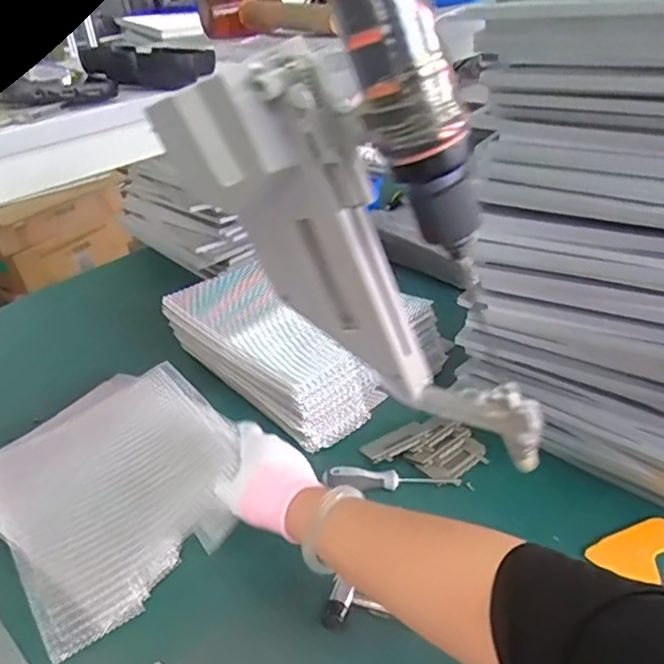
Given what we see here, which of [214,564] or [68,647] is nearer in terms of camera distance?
[68,647]

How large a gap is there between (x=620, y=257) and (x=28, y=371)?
104.0 centimetres

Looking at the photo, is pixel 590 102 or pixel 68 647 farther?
pixel 68 647

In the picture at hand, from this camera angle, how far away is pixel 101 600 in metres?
0.594

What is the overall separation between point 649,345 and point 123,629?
56.2 cm

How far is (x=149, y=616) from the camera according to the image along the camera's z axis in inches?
23.04

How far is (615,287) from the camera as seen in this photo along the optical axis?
54.3 cm

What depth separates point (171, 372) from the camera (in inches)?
33.18

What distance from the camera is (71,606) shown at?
0.587 m

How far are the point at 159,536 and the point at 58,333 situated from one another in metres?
0.680

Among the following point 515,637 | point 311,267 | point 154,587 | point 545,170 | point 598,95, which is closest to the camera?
point 311,267

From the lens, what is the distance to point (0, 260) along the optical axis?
7.590ft

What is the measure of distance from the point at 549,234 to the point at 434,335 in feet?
1.121

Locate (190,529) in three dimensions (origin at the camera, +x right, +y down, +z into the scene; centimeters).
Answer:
(-15.2, 21.2, 65.1)

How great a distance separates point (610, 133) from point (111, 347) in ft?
3.395

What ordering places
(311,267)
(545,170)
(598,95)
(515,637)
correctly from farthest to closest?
(545,170) → (598,95) → (515,637) → (311,267)

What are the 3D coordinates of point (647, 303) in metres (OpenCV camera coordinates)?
(0.280, -0.025, 0.537)

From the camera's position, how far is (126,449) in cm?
74.2

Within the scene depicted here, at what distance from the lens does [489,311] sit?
638 mm

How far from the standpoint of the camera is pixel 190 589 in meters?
0.610

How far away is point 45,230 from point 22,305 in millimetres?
1282

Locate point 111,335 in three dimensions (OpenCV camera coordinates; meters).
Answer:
(-0.455, 0.006, 1.251)

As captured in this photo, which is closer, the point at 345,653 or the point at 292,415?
the point at 345,653
